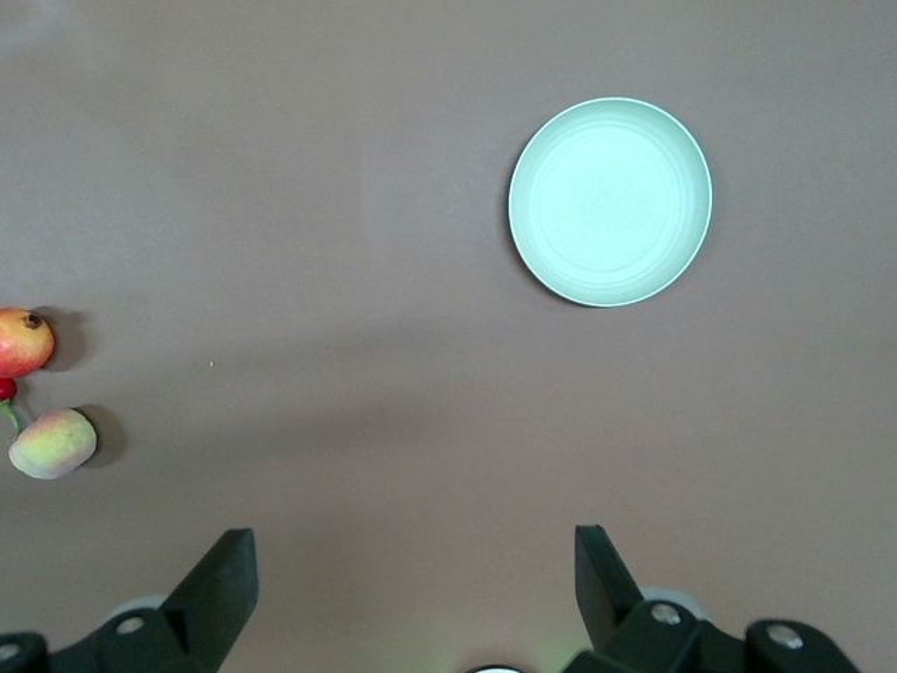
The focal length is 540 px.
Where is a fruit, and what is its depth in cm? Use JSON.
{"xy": [25, 335], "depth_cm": 61.7}
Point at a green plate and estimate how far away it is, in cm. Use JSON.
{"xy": [611, 195], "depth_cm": 61.5}
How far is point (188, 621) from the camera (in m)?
0.113
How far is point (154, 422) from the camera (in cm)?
66.6
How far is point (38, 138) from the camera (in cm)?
61.3
